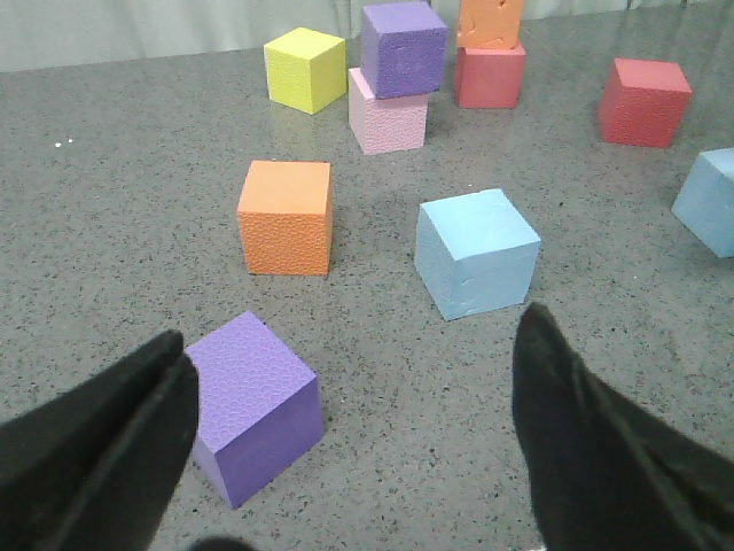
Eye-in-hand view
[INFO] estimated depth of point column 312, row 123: 578 mm
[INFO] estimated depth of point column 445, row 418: 330 mm
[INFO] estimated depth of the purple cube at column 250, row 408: 267 mm
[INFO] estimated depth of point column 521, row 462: 311 mm
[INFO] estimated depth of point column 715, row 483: 66 mm
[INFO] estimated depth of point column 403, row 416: 331 mm
